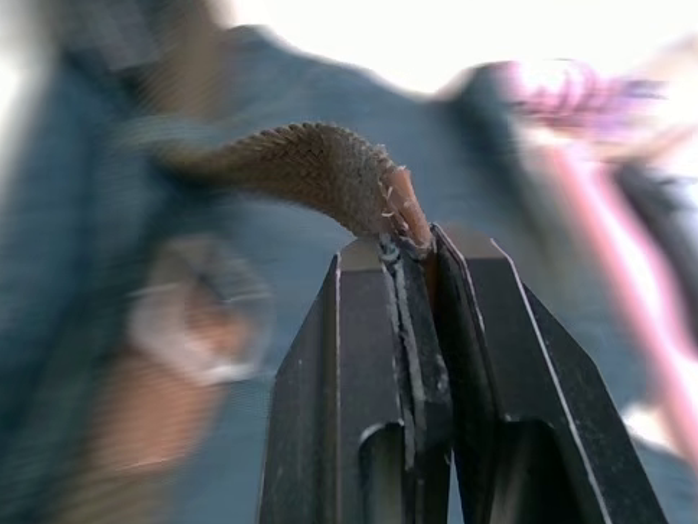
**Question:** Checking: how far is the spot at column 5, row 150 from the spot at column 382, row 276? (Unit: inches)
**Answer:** 7.4

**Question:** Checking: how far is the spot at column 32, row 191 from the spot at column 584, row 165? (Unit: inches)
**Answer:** 19.2

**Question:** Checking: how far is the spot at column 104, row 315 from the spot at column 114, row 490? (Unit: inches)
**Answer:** 2.1

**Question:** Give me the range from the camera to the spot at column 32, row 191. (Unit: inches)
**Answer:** 7.8

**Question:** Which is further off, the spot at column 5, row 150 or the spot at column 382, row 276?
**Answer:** spot at column 5, row 150

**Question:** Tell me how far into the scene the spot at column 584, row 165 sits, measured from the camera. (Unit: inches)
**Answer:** 21.3

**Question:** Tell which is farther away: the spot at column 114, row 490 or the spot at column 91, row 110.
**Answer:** spot at column 91, row 110

